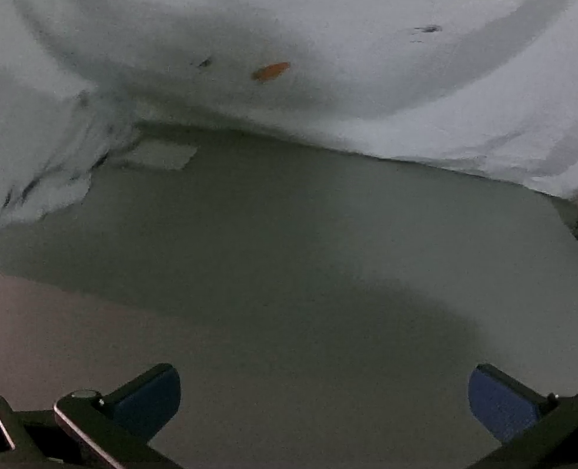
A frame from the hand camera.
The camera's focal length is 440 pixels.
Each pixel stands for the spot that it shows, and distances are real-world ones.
The straight-line distance between the spot at pixel x=107, y=268 and the spot at pixel x=59, y=193 is 203 mm.
The z-distance from the camera to the crumpled pale garment seen at x=2, y=154 is 600 mm.
From the camera's viewpoint, the farther of the spot at pixel x=107, y=268 and the spot at pixel x=377, y=259 is the spot at pixel x=377, y=259.
Between the spot at pixel x=127, y=105 and the spot at pixel x=526, y=324, the more distant from the lens is the spot at pixel x=127, y=105.
Comparing the spot at pixel x=441, y=346 and the spot at pixel x=59, y=193, the more distant object is the spot at pixel x=59, y=193.
